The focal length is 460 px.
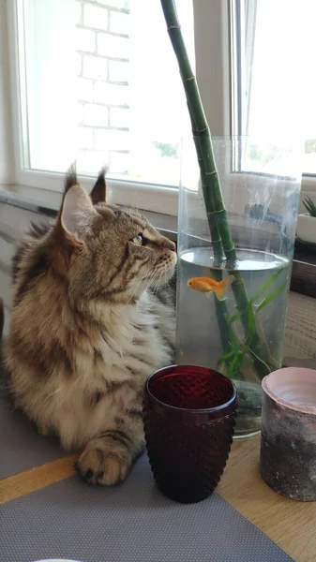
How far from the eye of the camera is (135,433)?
767mm

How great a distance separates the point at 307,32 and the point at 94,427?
3.23 ft

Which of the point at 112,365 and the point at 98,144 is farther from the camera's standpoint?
the point at 98,144

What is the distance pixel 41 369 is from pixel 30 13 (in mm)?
2091

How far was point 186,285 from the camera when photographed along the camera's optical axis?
2.71 feet

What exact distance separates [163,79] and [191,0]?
1.10 ft

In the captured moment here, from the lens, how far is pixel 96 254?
2.57 feet

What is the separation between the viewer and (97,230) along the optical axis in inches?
31.6

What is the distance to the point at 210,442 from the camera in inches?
23.5

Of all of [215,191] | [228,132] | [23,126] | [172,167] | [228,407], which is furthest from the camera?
[23,126]

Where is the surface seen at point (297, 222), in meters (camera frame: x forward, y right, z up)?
(0.98, 0.30, 0.12)

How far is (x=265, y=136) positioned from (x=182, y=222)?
0.21 meters

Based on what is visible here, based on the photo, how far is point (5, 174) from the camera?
2467mm

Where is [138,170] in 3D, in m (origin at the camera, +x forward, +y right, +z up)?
(1.81, -0.08, 0.44)

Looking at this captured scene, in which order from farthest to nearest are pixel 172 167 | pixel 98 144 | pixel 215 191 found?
pixel 98 144
pixel 172 167
pixel 215 191

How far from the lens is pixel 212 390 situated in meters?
0.69

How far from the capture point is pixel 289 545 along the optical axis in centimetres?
55

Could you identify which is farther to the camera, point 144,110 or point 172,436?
point 144,110

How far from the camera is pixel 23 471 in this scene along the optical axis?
696mm

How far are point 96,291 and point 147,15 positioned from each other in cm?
126

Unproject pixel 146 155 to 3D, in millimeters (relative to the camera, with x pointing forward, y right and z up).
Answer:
(1767, -43, 479)

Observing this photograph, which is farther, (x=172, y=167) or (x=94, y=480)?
(x=172, y=167)

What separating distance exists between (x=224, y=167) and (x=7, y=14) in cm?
202
